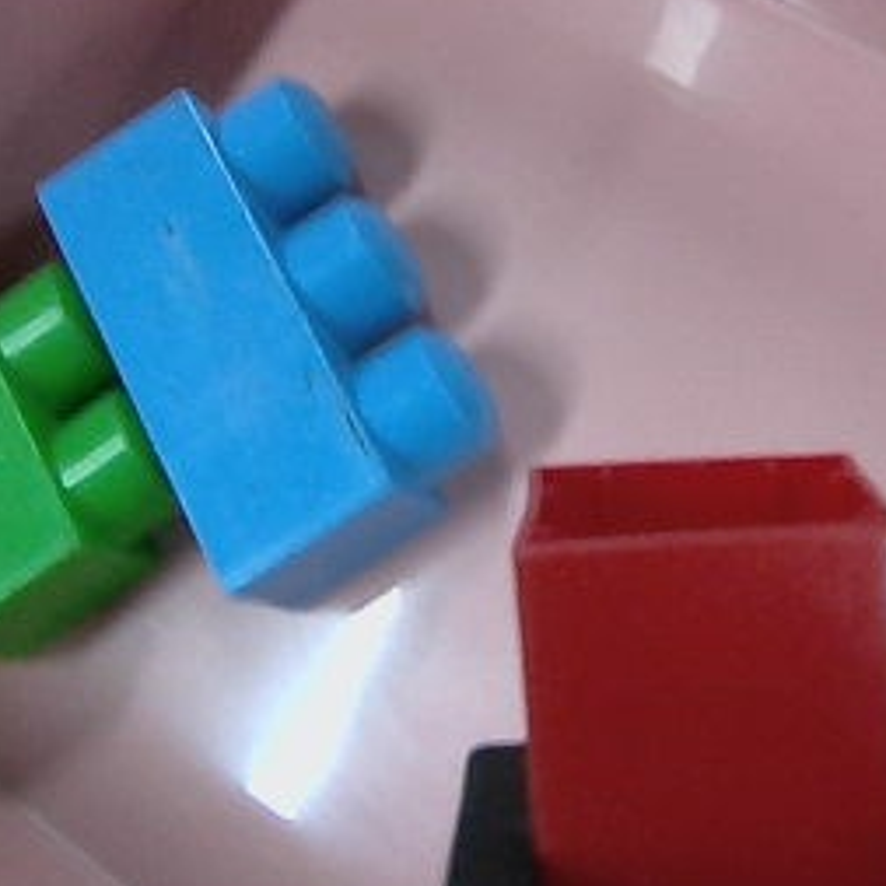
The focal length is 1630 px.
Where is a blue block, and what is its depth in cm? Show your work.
Pixel: (250, 292)
Edge pixels: (145, 115), (389, 548)
Apparent size = sqrt((389 - 145)^2 + (548 - 115)^2) = 497 px
Physical size ≈ 10.1 cm
Distance from the camera = focal length * physical size / apparent size = 1630 * 10.1 / 497 = 33.1 cm
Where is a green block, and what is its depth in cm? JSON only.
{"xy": [15, 502], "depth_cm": 31.7}
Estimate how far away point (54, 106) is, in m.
0.36
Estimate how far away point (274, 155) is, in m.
0.33
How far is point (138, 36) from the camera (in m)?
0.37
